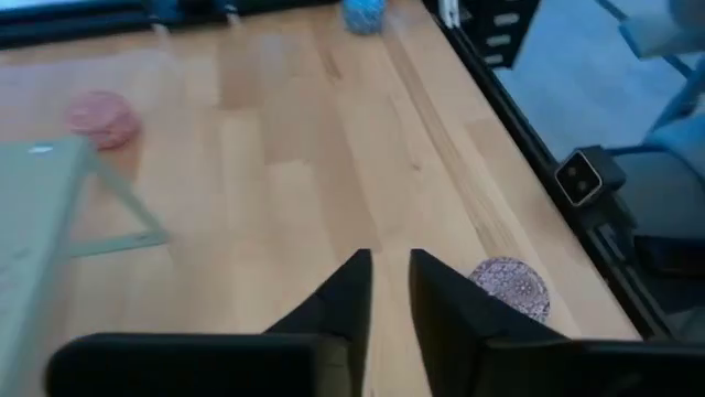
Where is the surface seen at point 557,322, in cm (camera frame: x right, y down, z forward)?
(17.5, 10.4, 30.6)

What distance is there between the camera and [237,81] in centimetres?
47.7

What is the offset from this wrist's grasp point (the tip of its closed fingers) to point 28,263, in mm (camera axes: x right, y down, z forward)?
(-186, 14, 80)

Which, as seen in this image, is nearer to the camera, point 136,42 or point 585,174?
point 585,174

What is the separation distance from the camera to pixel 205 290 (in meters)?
0.321

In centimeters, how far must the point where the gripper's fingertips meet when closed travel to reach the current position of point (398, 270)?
22.9

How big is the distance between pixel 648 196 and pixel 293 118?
2.144 feet

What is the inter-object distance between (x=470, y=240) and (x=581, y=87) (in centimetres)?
186.7

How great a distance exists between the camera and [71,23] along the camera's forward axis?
0.525 meters

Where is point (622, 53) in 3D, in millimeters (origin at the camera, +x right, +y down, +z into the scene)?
(1471, -817, 1942)

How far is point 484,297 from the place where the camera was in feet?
0.242

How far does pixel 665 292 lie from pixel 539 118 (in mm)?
1517

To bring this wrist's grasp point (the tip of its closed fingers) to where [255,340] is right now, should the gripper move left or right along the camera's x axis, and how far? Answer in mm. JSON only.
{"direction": "left", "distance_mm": 20}

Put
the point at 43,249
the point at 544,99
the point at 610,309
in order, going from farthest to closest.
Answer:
the point at 544,99 > the point at 610,309 > the point at 43,249

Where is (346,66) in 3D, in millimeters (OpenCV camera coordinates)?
(-13, -187, 493)

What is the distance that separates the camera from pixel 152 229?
348 mm

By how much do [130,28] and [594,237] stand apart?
2.210 feet

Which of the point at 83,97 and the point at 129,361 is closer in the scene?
the point at 129,361

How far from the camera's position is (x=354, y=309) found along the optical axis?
68 millimetres

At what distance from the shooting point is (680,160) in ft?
2.155

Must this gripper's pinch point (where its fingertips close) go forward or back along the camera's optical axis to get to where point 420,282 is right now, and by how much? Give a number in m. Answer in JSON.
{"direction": "back", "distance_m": 0.021}

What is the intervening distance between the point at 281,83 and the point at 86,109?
22.3cm

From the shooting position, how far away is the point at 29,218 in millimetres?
204

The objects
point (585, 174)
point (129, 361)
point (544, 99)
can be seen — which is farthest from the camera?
point (544, 99)

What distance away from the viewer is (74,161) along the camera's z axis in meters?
0.228

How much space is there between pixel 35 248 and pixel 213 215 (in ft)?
0.568

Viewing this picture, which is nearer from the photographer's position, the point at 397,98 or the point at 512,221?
the point at 512,221
